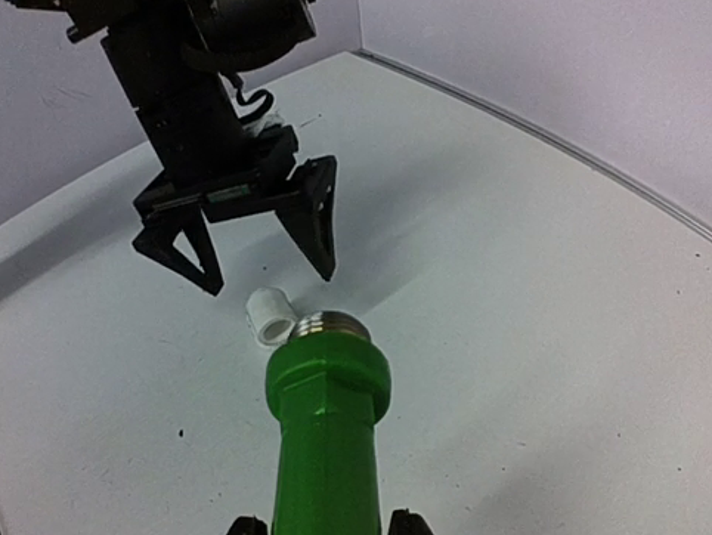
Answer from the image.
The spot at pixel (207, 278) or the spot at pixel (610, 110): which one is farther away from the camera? The spot at pixel (610, 110)
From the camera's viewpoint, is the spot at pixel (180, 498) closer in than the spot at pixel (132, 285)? Yes
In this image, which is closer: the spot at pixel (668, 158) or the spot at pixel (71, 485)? The spot at pixel (71, 485)
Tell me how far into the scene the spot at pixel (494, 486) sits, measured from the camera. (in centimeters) 32.1cm
